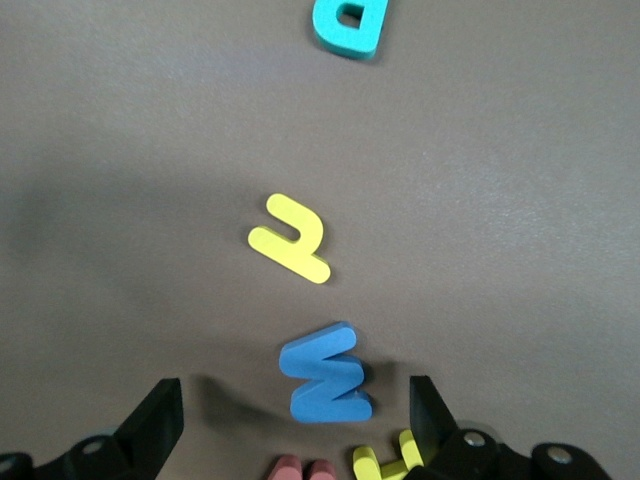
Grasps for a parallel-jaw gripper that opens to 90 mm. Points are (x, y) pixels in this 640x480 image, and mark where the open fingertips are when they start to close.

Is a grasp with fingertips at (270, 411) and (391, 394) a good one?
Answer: Yes

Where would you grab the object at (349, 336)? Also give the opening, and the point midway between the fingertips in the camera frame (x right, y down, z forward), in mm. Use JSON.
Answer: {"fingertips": [[260, 387], [387, 361]], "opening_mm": 53, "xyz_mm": [1, 54, 157]}

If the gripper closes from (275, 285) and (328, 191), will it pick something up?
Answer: Yes

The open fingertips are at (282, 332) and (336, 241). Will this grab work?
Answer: No

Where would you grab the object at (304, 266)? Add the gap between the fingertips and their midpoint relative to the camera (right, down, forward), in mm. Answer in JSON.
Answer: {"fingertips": [[270, 287], [329, 187]], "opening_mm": 46, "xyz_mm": [-9, -2, 152]}

